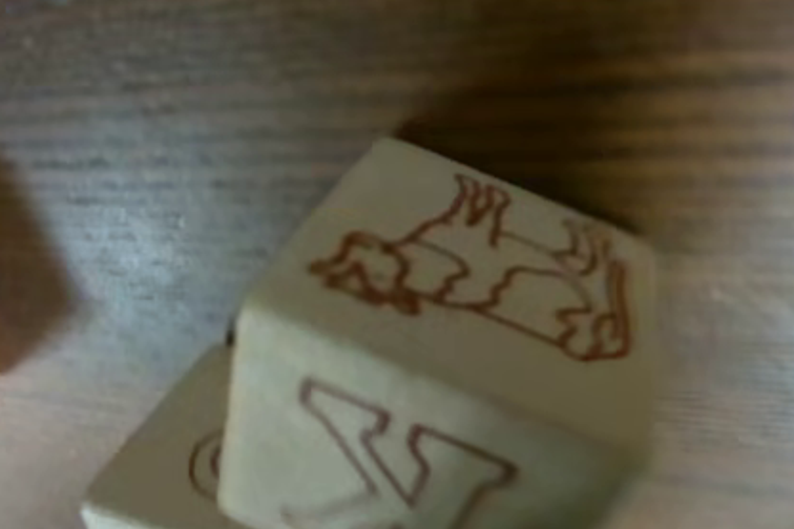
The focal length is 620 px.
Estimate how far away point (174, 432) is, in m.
0.075
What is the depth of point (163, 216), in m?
0.081
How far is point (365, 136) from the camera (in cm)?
6.6
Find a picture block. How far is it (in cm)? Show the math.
Location: (443, 375)
Endpoints: (247, 302), (637, 461)
Apparent size = sqrt((637 - 247)^2 + (461 - 302)^2) = 421 px
Actual size ≈ 3.1 cm
Depth = focal length * actual size / apparent size = 620 * 3.1 / 421 = 4.6 cm
